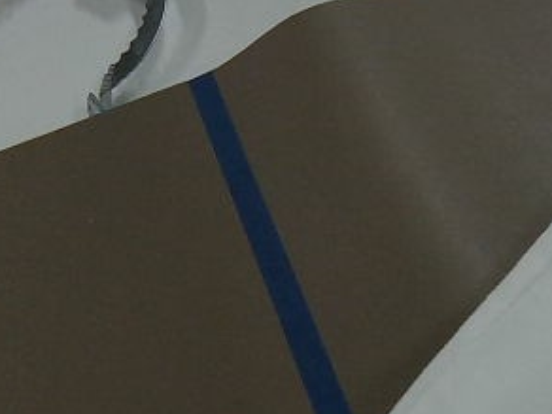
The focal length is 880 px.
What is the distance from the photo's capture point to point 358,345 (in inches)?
10.52

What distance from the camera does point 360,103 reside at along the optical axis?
0.321m

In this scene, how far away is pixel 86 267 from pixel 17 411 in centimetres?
5.3

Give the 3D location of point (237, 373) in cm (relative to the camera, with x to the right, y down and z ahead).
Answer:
(-1.2, 5.1, 27.1)

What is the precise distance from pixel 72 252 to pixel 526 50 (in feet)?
0.583

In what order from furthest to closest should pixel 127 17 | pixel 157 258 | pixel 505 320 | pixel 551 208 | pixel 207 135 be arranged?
pixel 127 17 > pixel 207 135 > pixel 157 258 > pixel 551 208 > pixel 505 320

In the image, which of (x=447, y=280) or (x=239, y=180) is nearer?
(x=447, y=280)

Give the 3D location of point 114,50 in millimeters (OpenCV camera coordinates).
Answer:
(-92, -90, 519)

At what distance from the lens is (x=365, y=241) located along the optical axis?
11.33 inches

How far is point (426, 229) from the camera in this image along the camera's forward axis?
28.5cm

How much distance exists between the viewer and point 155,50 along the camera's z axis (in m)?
0.515

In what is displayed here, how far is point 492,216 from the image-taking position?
0.928 feet

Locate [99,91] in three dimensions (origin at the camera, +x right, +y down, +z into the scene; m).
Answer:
(-0.095, -0.062, 0.488)

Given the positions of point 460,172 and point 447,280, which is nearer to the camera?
point 447,280

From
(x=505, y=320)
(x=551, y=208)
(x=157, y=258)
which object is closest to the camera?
(x=505, y=320)

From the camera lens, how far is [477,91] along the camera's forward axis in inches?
12.33

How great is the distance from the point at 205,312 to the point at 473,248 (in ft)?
0.291

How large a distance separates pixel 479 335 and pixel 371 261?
0.046 m

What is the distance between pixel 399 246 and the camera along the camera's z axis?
0.931 ft

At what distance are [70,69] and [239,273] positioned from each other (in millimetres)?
268

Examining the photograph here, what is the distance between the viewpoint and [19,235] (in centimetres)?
32.0

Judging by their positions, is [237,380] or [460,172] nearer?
[237,380]

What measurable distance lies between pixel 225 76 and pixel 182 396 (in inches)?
5.14
